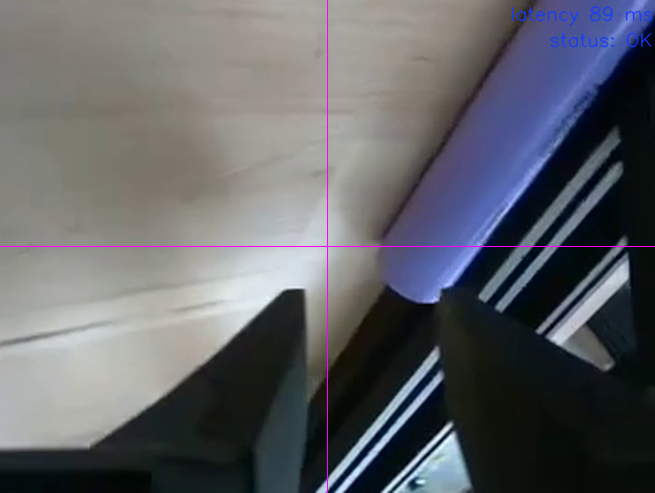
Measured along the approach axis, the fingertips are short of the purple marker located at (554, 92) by 1.3 cm.
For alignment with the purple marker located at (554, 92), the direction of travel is right.
